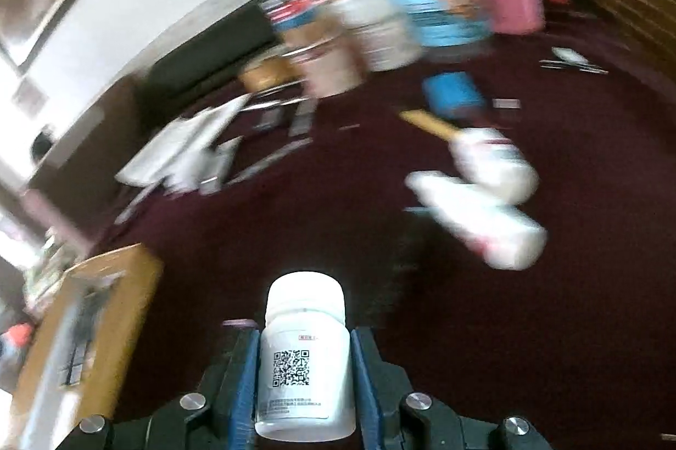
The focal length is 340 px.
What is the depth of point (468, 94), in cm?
26.9
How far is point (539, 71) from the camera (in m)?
0.246
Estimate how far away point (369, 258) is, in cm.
23.7
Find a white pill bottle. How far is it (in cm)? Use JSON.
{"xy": [305, 378], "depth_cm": 9.7}
